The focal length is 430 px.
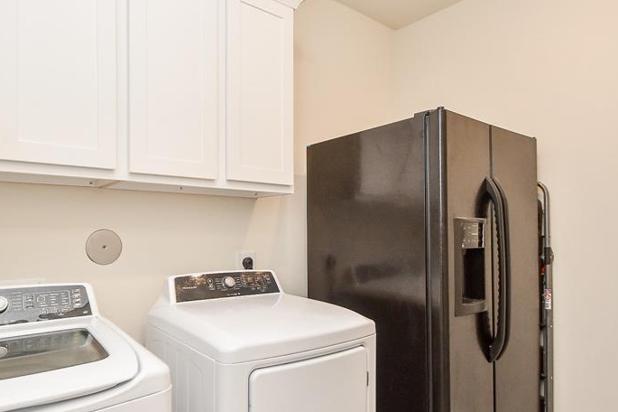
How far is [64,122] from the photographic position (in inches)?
52.7

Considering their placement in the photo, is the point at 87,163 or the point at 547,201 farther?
the point at 547,201

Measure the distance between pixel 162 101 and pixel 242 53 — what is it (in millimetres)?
449

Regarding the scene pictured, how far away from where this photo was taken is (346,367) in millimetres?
1472

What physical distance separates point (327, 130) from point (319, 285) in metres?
0.96

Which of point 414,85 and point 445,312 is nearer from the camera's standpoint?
point 445,312

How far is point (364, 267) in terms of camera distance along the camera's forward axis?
2.02 m

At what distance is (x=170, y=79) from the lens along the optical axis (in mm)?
1600

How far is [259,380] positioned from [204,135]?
963 mm

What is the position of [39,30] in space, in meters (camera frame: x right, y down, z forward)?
(-0.86, -0.56, 1.30)

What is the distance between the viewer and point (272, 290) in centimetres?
207

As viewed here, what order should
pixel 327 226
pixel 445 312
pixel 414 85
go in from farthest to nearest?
pixel 414 85
pixel 327 226
pixel 445 312

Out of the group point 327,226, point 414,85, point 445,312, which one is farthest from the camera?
point 414,85

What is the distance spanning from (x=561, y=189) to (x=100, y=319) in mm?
2306

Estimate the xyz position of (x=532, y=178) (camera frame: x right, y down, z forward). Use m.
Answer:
(1.14, -0.14, 2.31)

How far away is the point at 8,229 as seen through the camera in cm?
148

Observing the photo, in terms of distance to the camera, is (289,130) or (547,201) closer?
(289,130)

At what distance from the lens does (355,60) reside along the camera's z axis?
9.47 ft

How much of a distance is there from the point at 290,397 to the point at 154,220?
1.00m

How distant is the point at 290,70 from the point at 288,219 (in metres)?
0.81

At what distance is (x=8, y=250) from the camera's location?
147 centimetres

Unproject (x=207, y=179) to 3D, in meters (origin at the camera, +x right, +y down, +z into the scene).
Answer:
(-0.42, -0.11, 1.70)

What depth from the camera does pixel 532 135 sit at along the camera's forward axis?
249 cm
